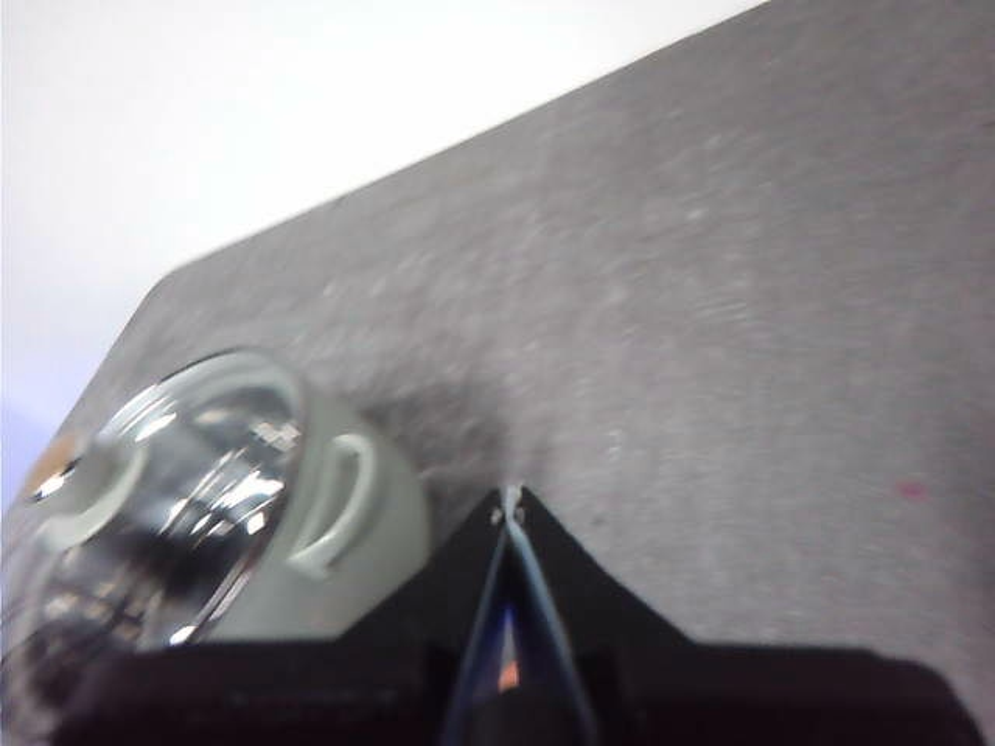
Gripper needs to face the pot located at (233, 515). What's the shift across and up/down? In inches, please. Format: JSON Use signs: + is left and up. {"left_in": 7.5, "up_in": -7.8}
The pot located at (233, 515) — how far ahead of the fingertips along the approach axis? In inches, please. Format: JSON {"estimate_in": 12.0}
